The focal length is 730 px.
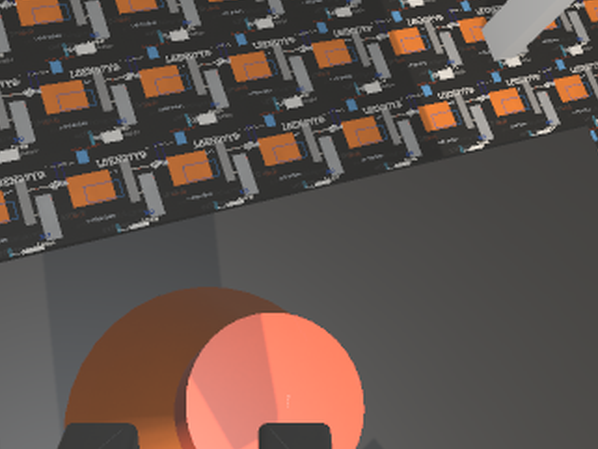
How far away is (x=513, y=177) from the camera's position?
0.373 metres

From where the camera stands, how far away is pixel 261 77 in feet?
4.781

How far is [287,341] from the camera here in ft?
0.400

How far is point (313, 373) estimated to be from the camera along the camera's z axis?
122 millimetres

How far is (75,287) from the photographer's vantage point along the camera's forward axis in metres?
0.291

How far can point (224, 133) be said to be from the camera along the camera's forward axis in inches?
54.83

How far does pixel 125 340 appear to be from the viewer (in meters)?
0.159

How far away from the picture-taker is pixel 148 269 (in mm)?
302

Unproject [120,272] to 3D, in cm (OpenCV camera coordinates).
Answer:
(-7.4, 2.0, 29.8)

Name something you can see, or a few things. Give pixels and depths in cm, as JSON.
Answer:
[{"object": "bottle", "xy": [213, 414], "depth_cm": 11.4}]
